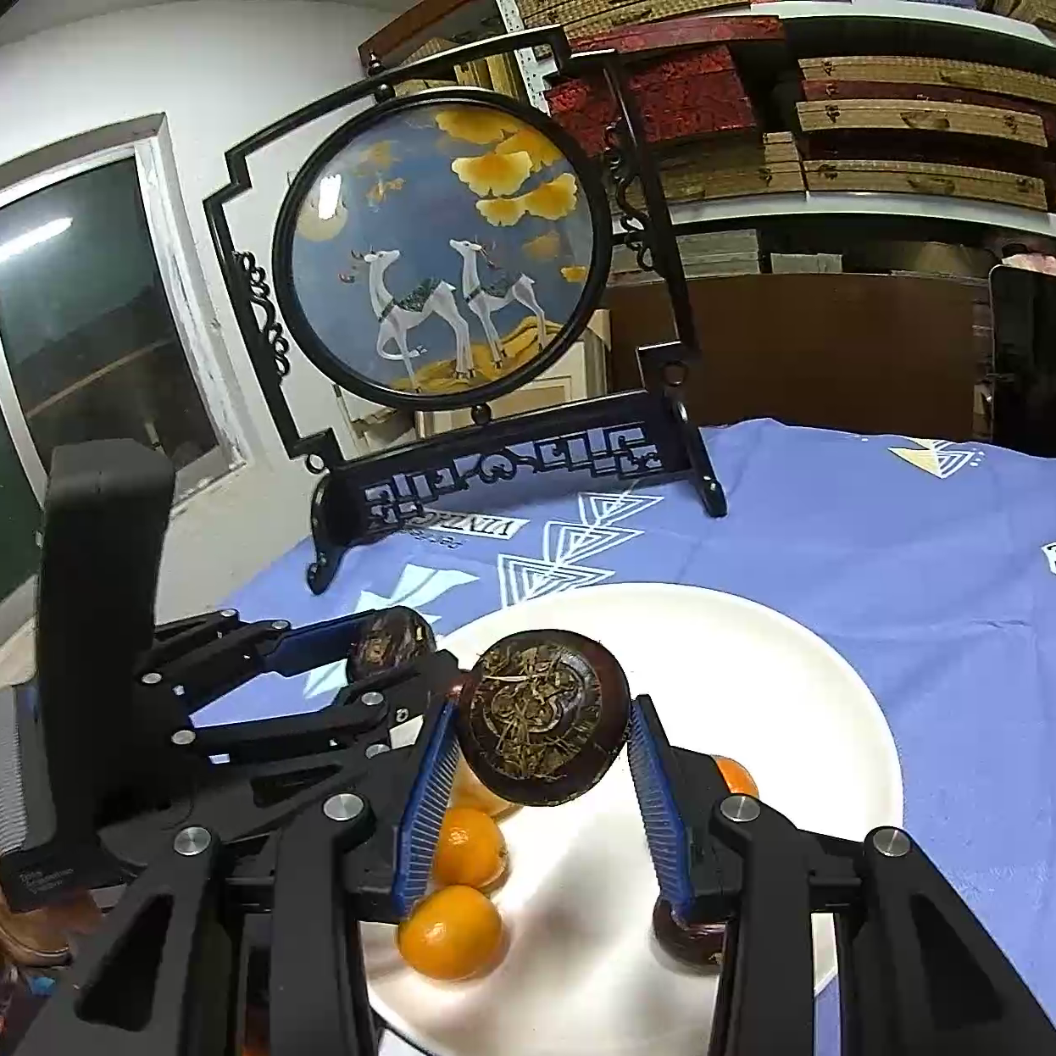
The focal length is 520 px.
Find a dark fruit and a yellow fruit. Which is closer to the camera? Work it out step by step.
Dark fruit: at (542, 713), depth ≈ 10.7 cm
Yellow fruit: at (453, 931), depth ≈ 14.8 cm
Depths: 10.7 < 14.8
Answer: dark fruit
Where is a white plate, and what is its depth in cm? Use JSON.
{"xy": [585, 1003], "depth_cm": 14.1}
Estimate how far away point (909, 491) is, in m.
0.364
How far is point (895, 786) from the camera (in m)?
0.152
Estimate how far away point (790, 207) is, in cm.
76.1
